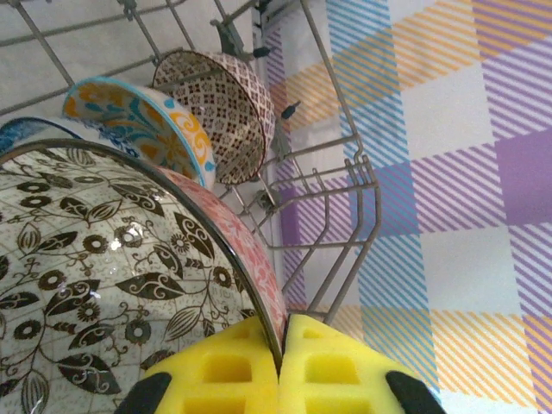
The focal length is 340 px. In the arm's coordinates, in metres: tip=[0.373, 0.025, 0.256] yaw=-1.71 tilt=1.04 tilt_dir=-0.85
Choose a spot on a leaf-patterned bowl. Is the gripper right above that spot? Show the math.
Leaf-patterned bowl: at (119, 275)
Going straight down, the gripper lands at: (143, 323)
Offset right in the picture ~ -0.011 m
Offset up in the picture ~ 0.020 m
Picture right, in the arm's axes = (cos(yaw), sin(yaw)) = (cos(-1.71), sin(-1.71)) = (-0.139, -0.990)
Picture up, in the arm's axes = (-sin(yaw), cos(yaw)) = (0.990, -0.139)
Move = offset right * picture right + offset up * picture up = -0.011 * (-0.139, -0.990) + 0.020 * (0.990, -0.139) = (0.021, 0.008) m
Target = tip + move = (0.373, 0.025) + (0.021, 0.008) = (0.394, 0.033) m
Distance to move = sqrt(0.021**2 + 0.008**2) = 0.022 m
Lined up (within 0.02 m)? 0.022 >= 0.02, so no
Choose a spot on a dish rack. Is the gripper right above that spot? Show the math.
Dish rack: at (261, 207)
Going straight down, the gripper lands at: (143, 323)
Offset right in the picture ~ 0.229 m
Offset up in the picture ~ 0.123 m
Picture right, in the arm's axes = (cos(yaw), sin(yaw)) = (cos(-1.71), sin(-1.71)) = (-0.139, -0.990)
Picture up, in the arm's axes = (-sin(yaw), cos(yaw)) = (0.990, -0.139)
Move = offset right * picture right + offset up * picture up = 0.229 * (-0.139, -0.990) + 0.123 * (0.990, -0.139) = (0.090, -0.244) m
Target = tip + move = (0.373, 0.025) + (0.090, -0.244) = (0.463, -0.219) m
Distance to move = sqrt(0.090**2 + (-0.244)**2) = 0.260 m
Lined up (within 0.02 m)? 0.260 >= 0.02, so no
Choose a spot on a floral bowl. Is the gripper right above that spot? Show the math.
Floral bowl: at (167, 121)
Going straight down, the gripper lands at: (143, 323)
Offset right in the picture ~ 0.013 m
Offset up in the picture ~ 0.107 m
Picture right, in the arm's axes = (cos(yaw), sin(yaw)) = (cos(-1.71), sin(-1.71)) = (-0.139, -0.990)
Picture up, in the arm's axes = (-sin(yaw), cos(yaw)) = (0.990, -0.139)
Move = offset right * picture right + offset up * picture up = 0.013 * (-0.139, -0.990) + 0.107 * (0.990, -0.139) = (0.104, -0.028) m
Target = tip + move = (0.373, 0.025) + (0.104, -0.028) = (0.477, -0.003) m
Distance to move = sqrt(0.104**2 + (-0.028)**2) = 0.108 m
Lined up (within 0.02 m)? 0.108 >= 0.02, so no
